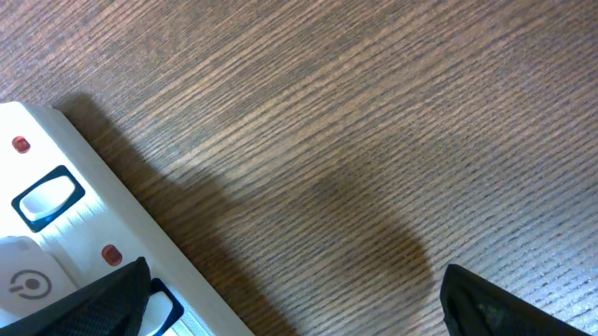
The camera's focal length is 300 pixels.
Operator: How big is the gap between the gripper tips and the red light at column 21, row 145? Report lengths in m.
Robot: 0.106
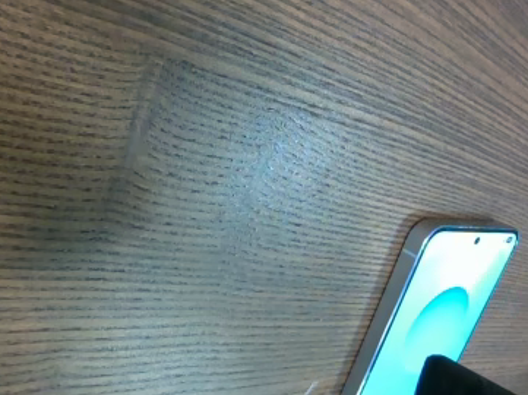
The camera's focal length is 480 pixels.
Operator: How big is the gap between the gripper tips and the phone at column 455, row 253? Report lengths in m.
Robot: 0.131
